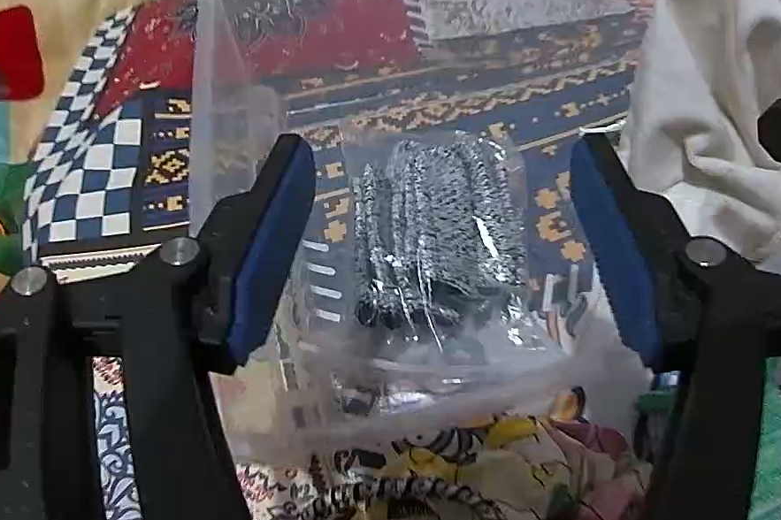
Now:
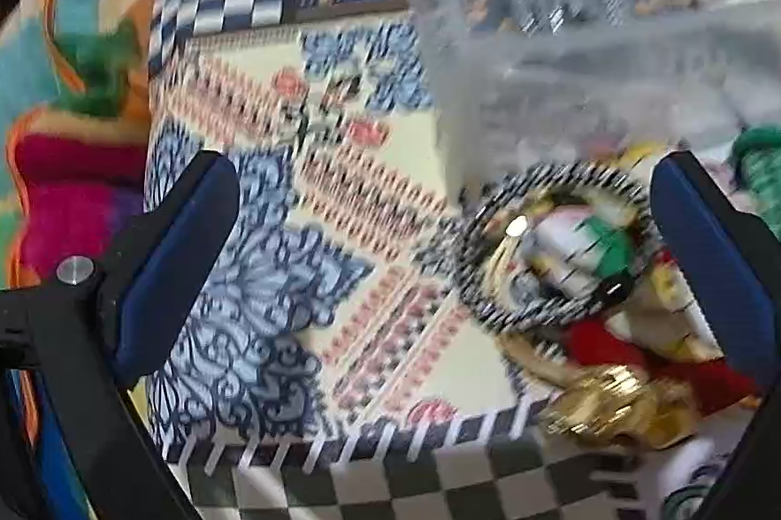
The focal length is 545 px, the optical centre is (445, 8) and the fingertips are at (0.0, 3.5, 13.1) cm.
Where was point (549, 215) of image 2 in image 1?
out of view
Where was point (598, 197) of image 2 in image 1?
[442, 507]
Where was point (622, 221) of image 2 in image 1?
out of view
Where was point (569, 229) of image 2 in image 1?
out of view
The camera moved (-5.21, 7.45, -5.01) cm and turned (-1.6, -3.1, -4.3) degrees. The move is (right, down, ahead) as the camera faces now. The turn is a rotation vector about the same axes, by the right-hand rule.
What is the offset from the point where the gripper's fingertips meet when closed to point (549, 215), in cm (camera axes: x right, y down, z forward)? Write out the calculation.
Match in image 1: out of view, so can't triangulate
Depth by eye ≈ 15.2 cm
Right of the camera ≈ 3.1 cm
Down from the camera ≈ 6.2 cm
Offset = (right, down, depth) − fingertips = (3.1, 6.2, 15.2) − (0.0, 3.5, 13.1) = (3.1, 2.7, 2.1) cm
Between the fingers? no
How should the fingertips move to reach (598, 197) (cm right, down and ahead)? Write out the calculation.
Match in image 1: (442, 507)
Lens distortion: too large to triangulate
Depth by eye ≈ 15.6 cm
Right of the camera ≈ 4.7 cm
Down from the camera ≈ 5.8 cm
Offset = (right, down, depth) − fingertips = (4.7, 5.8, 15.6) − (0.0, 3.5, 13.1) = (4.7, 2.3, 2.5) cm
Between the fingers? no
